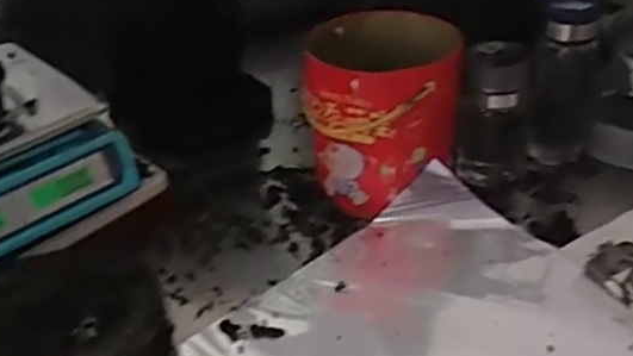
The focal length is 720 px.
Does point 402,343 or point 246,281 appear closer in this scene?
point 402,343

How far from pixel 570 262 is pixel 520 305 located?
0.08 m

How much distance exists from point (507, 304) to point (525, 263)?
0.209 ft

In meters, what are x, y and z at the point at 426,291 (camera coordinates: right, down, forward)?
(0.115, 0.119, 0.754)

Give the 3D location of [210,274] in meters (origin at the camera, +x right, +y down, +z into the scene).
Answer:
(-0.116, 0.106, 0.790)

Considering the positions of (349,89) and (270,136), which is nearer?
(349,89)

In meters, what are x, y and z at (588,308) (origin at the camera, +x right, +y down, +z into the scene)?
(0.268, 0.129, 0.706)

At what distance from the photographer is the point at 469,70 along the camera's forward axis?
0.82m

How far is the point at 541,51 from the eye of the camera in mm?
901

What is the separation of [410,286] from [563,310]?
15.5cm

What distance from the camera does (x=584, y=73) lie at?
975 millimetres

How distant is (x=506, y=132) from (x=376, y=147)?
0.34 meters

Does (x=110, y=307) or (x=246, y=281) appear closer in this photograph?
(x=110, y=307)

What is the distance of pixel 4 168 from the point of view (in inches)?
26.66

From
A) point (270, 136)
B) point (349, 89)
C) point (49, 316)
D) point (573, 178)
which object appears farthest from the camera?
point (270, 136)

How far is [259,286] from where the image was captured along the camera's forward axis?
77.0 cm

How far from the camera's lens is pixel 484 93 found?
833 millimetres

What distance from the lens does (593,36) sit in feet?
2.92

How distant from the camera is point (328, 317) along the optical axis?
0.70m

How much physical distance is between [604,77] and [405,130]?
0.37 meters

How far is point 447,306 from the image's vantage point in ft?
2.36

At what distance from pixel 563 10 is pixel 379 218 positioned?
0.34 meters

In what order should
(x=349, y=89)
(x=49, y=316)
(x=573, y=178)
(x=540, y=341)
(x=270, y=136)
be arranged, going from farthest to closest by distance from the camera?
(x=270, y=136) > (x=573, y=178) > (x=349, y=89) > (x=540, y=341) > (x=49, y=316)
